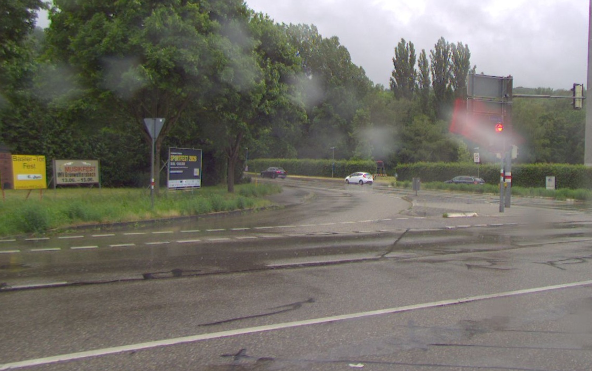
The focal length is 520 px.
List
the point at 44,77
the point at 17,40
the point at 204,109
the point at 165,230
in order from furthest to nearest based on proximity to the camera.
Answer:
1. the point at 204,109
2. the point at 44,77
3. the point at 17,40
4. the point at 165,230

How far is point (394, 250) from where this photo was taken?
32.5 feet

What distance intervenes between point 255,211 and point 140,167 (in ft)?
85.2

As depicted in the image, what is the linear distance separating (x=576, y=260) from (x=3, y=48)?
17.9 metres

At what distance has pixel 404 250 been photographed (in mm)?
9860

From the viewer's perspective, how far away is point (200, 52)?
21355 mm

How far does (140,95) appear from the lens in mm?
25714

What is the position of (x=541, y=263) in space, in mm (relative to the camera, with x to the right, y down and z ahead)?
(4128, 1258, 8520)

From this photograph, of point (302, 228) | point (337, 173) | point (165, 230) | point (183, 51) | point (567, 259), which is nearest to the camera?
point (567, 259)

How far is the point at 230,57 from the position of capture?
76.2 feet

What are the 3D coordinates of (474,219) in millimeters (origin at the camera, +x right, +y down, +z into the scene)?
(5810, 1058, 16507)

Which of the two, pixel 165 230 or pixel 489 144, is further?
pixel 489 144

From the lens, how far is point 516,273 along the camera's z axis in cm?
753

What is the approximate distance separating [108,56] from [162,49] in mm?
2493

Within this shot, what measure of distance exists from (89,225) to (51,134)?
30065 millimetres

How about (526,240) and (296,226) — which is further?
(296,226)

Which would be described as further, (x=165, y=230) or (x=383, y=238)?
(x=165, y=230)

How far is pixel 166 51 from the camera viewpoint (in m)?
20.7

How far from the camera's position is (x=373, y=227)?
553 inches

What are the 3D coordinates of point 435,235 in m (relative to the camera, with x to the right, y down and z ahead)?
(3.38, 1.14, 12.34)

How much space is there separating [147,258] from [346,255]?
9026 millimetres

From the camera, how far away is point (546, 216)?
60.7ft

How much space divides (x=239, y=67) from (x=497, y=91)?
12964mm
